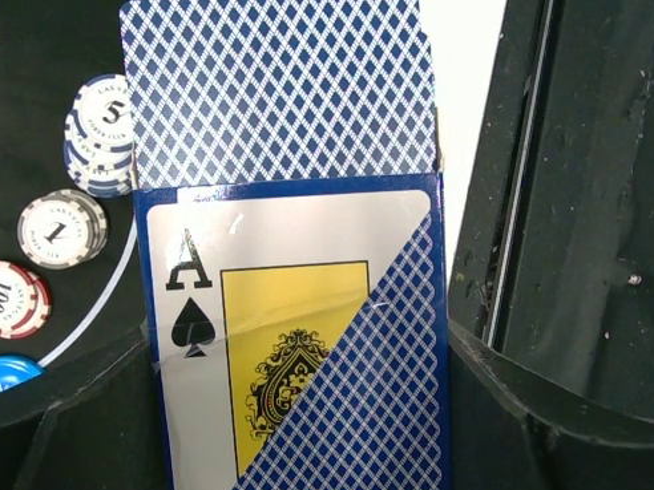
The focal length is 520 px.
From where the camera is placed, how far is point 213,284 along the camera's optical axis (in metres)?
0.110

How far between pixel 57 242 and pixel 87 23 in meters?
0.123

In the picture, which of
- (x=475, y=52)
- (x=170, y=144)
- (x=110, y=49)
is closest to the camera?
(x=170, y=144)

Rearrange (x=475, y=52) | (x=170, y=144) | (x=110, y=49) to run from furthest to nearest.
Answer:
(x=475, y=52), (x=110, y=49), (x=170, y=144)

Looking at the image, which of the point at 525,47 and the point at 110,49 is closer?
the point at 110,49

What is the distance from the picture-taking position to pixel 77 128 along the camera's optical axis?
0.268 metres

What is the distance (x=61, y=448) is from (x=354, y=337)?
6.0cm

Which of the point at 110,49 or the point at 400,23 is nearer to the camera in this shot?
the point at 400,23

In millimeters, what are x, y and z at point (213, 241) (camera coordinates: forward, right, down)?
(110, -24, -1)

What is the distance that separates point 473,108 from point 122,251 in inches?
8.77

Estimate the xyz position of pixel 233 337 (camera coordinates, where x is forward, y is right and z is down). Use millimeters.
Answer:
(111, -20, 20)

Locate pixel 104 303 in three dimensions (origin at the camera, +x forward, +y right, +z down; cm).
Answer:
(29.9, -12.8, 3.4)

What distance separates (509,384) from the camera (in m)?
0.090

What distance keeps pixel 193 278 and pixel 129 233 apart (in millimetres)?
208

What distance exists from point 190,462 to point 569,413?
0.077 m

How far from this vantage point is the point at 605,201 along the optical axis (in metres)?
0.325

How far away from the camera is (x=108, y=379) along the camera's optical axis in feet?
0.297

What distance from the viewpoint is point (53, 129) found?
0.292 meters

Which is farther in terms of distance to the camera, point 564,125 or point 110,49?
point 564,125

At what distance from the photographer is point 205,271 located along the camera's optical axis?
110 mm

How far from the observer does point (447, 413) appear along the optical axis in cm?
11.4

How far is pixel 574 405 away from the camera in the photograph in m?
0.081
